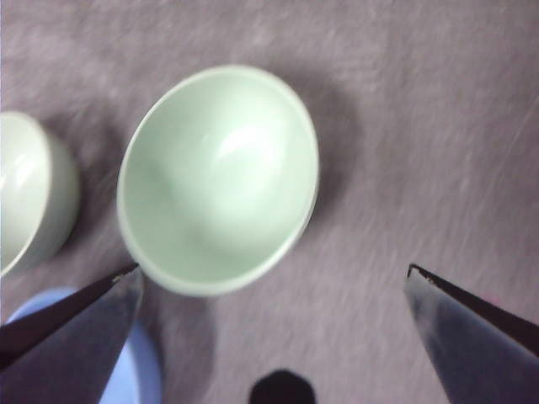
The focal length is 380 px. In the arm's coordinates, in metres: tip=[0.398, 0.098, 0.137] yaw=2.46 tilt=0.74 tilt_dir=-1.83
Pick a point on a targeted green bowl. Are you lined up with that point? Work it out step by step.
Targeted green bowl: pixel (220, 180)
Spot straight below the gripper: (340, 292)
Gap right in the picture ≈ -0.086 m
Gap up in the picture ≈ 0.082 m
Picture right, in the arm's axes = (cos(yaw), sin(yaw)) = (cos(2.46), sin(2.46)) = (-0.777, 0.630)
Picture up, in the arm's axes = (-sin(yaw), cos(yaw)) = (-0.630, -0.777)
Move = gap right × picture right + gap up × picture up = -0.086 × (-0.777, 0.630) + 0.082 × (-0.630, -0.777) = (0.015, -0.118) m
New position = tip + move = (0.398, 0.098) + (0.015, -0.118) = (0.413, -0.020) m
Length of the move = √(0.015² + (-0.118)²) = 0.119 m
Lined up (within 0.02 m)? 0.119 ≥ 0.02, so no
